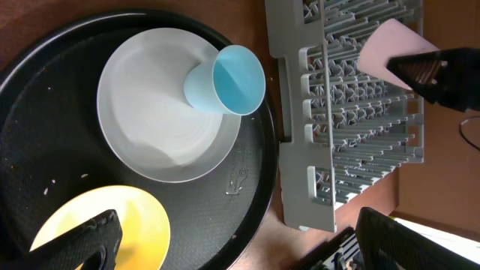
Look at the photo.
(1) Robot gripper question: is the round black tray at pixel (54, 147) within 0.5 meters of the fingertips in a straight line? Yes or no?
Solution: yes
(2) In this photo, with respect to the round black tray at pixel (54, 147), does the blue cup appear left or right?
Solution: right
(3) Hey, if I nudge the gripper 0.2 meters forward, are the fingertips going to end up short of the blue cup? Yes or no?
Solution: yes
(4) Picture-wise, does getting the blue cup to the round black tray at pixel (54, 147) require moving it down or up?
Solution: down
